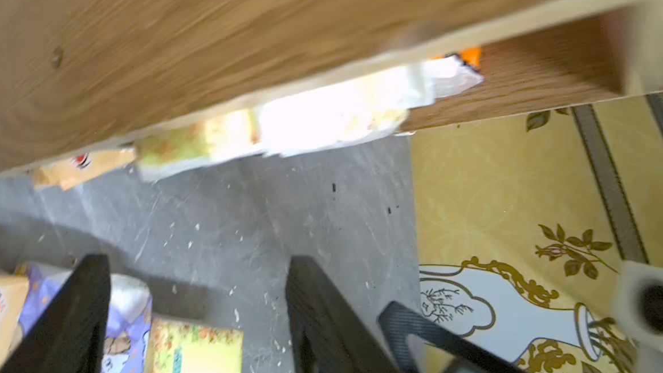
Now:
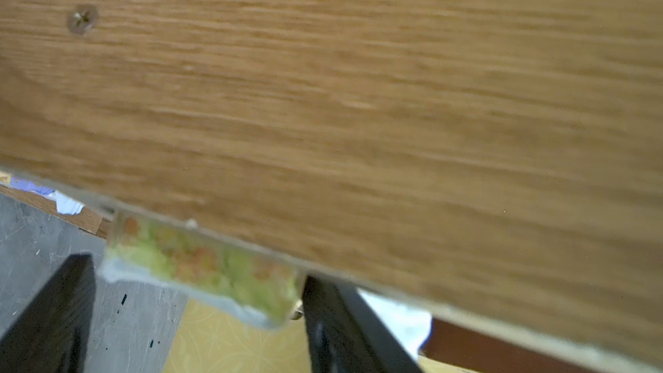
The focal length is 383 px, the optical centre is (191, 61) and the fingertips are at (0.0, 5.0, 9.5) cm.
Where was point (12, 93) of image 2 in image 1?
[50, 117]
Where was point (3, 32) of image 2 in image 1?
[36, 89]
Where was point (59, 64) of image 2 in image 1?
[57, 90]
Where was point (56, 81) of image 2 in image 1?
[59, 100]
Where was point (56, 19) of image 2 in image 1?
[49, 66]
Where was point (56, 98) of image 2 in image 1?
[63, 108]
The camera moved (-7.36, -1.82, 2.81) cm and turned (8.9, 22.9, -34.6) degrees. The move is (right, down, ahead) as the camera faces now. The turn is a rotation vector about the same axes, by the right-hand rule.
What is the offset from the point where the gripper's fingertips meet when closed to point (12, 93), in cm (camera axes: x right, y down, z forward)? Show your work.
In image 1: (50, 117)
Lens distortion: small
With the camera's turn undone = (50, 117) rotated by (-8.9, -22.9, 34.6) degrees = (-194, 27)
Parallax in x = -194 - 12 = -206 px
Pixels from centre = -194 - 191 = -385 px
Depth = (focal length × move right - pixels from centre × move ahead) / parallax = (383 × (-7.36) - (-385) × 2.81) / (-206) = (-2818.88 - (-1081.85)) / (-206) = -1737.03 / (-206) = 8.4 cm
Right of the camera = (x - centre x) × depth / focal length = (12 - 191) × 8.4 / 383 = -3.9 cm
Down from the camera = (y - centre y) × depth / focal length = (93 - 61) × 8.4 / 383 = 0.7 cm
From the fingertips = (right, down, depth) - fingertips = (-3.9, 0.7, 8.4) - (0.0, 5.0, 9.5) = (-3.9, -4.3, -1.1) cm
Would the fingertips close on that exact spot? no
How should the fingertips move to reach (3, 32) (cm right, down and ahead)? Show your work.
In image 1: (36, 89)
Lens distortion: small
With the camera's turn undone = (36, 89) rotated by (-8.9, -22.9, 34.6) degrees = (-185, -14)
Parallax in x = -185 - 3 = -188 px
Pixels from centre = -185 - 191 = -376 px
Depth = (focal length × move right - pixels from centre × move ahead) / parallax = (383 × (-7.36) - (-376) × 2.81) / (-188) = (-2818.88 - (-1056.56)) / (-188) = -1762.32 / (-188) = 9.4 cm
Right of the camera = (x - centre x) × depth / focal length = (3 - 191) × 9.4 / 383 = -4.6 cm
Down from the camera = (y - centre y) × depth / focal length = (32 - 61) × 9.4 / 383 = -0.7 cm
From the fingertips = (right, down, depth) - fingertips = (-4.6, -0.7, 9.4) - (0.0, 5.0, 9.5) = (-4.6, -5.7, -0.1) cm
Would the fingertips close on that exact spot? no
